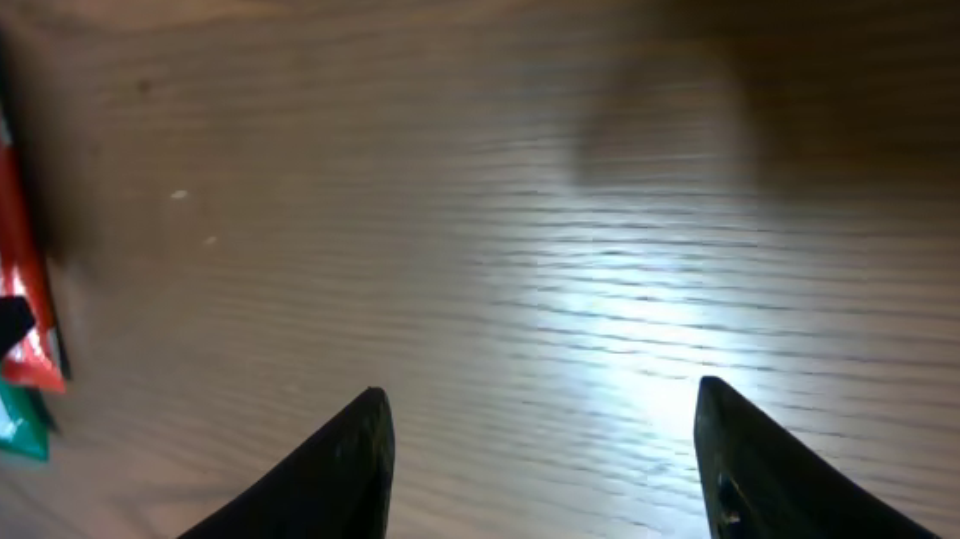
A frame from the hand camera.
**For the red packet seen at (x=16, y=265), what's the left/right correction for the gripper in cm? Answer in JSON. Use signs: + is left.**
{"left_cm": 21}

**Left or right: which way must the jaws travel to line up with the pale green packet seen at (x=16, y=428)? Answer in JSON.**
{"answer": "left"}

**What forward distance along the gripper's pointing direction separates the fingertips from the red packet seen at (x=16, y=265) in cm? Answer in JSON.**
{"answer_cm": 12}

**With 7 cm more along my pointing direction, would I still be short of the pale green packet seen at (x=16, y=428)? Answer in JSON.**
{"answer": true}

